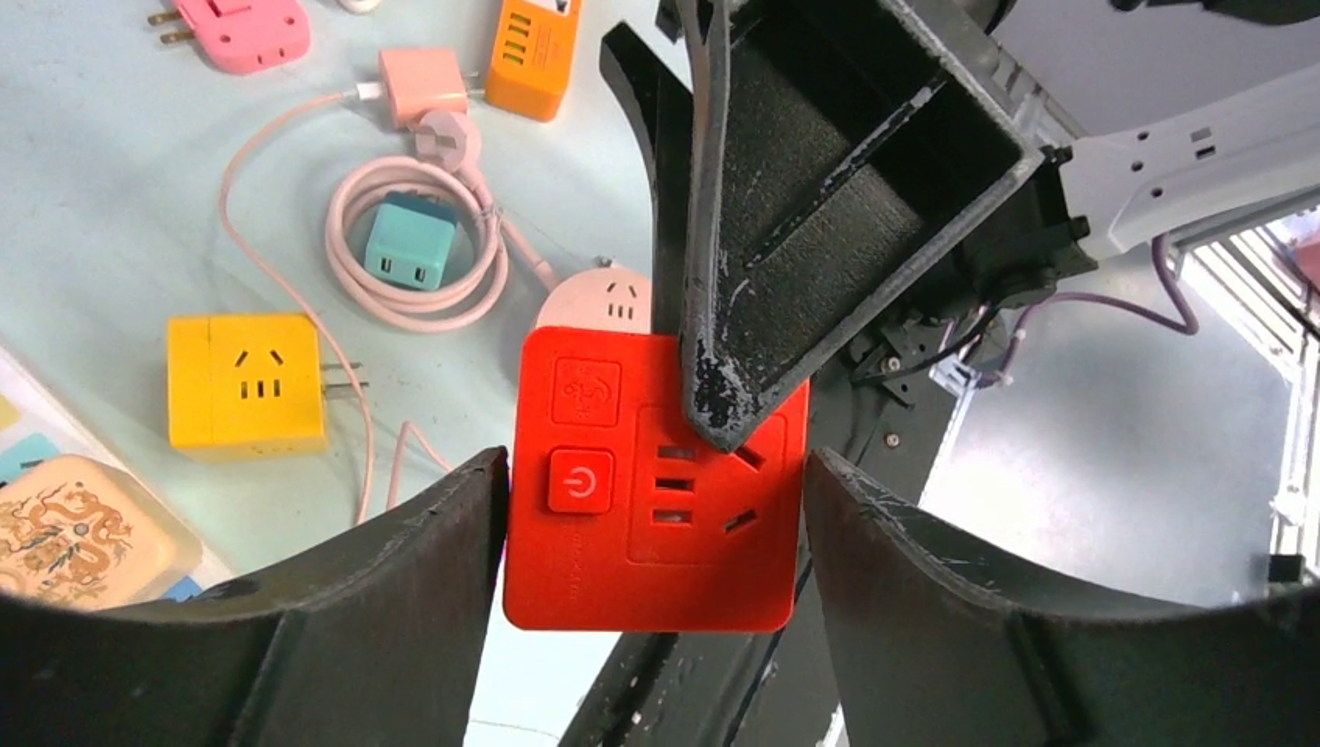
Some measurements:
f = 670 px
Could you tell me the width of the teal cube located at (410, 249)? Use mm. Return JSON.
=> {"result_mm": 42}
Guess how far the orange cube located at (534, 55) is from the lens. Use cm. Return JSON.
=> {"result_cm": 42.1}
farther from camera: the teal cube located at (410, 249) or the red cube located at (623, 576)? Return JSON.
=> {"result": "teal cube"}
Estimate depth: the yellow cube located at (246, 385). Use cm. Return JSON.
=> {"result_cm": 29.3}
